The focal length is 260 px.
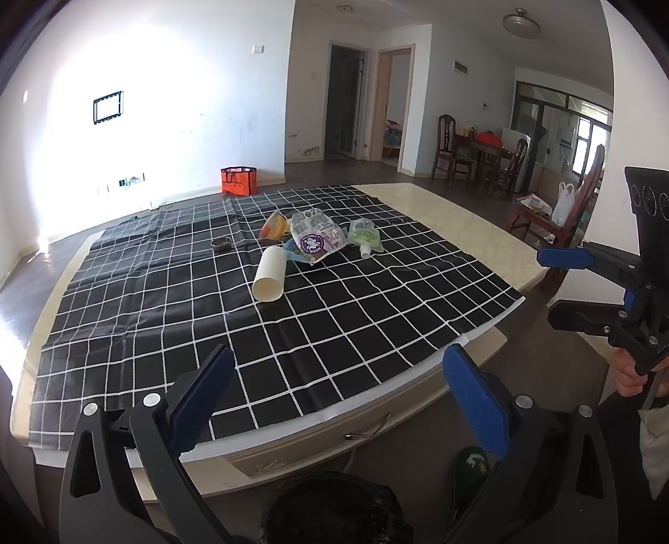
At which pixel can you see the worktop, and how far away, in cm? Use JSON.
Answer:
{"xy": [468, 221], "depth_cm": 73.6}

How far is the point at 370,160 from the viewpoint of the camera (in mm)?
3982

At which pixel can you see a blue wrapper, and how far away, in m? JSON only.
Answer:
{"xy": [292, 253], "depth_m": 0.444}

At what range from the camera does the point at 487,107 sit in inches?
122.64

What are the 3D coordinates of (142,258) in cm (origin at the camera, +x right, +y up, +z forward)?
(-42.6, 3.9, 43.7)

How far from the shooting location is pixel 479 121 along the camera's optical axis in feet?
10.47

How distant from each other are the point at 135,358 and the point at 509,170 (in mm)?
4119

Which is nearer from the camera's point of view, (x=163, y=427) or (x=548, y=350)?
(x=163, y=427)

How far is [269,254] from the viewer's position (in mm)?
399

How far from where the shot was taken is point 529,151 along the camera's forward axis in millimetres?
3379

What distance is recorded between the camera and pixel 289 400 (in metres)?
0.25

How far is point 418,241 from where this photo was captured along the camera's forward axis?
0.57 meters

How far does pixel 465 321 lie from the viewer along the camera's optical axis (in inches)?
14.36

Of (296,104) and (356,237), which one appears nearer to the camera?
(356,237)

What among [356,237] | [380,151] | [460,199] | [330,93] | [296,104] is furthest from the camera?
[380,151]

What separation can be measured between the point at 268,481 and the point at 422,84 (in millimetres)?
3851

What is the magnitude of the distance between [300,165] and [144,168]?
6.840 ft

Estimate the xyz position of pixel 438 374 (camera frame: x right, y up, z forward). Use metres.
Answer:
(0.212, -0.207, 0.487)

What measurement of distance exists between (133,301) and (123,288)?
58 mm
